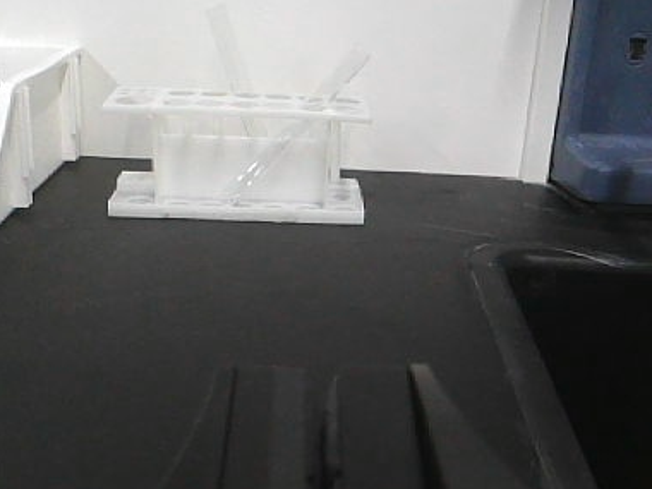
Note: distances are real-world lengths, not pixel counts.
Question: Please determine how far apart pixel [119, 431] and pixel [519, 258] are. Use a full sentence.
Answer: Pixel [519, 258] lies at a distance from pixel [119, 431] of about 36.5 cm.

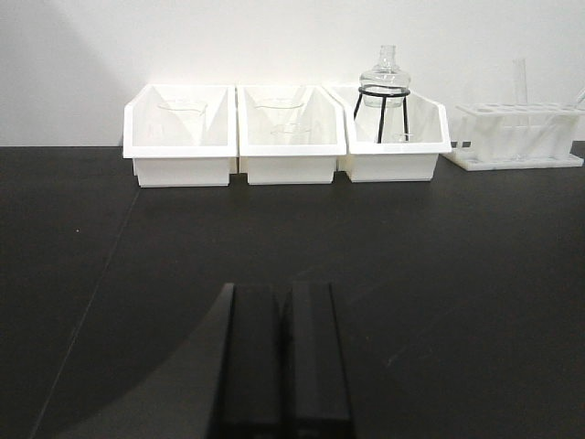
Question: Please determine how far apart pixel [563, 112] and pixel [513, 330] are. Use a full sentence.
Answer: Pixel [513, 330] lies at a distance from pixel [563, 112] of about 51.6 cm.

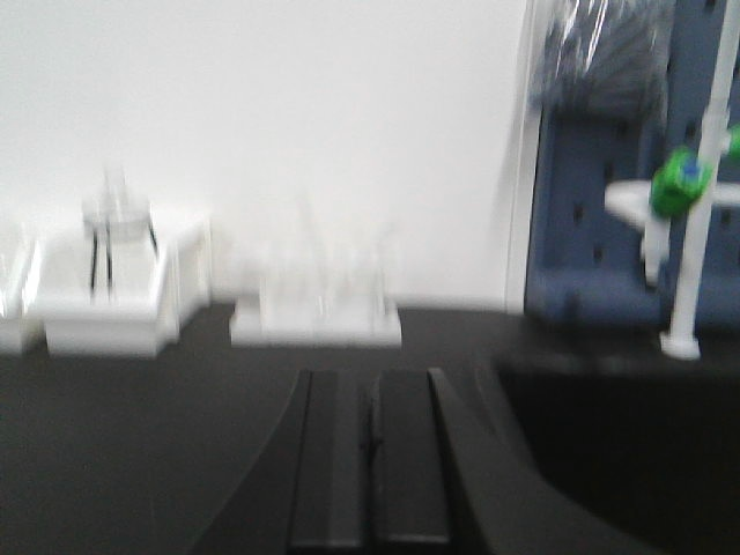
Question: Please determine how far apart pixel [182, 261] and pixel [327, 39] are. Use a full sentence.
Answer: Pixel [327, 39] lies at a distance from pixel [182, 261] of about 36.1 cm.

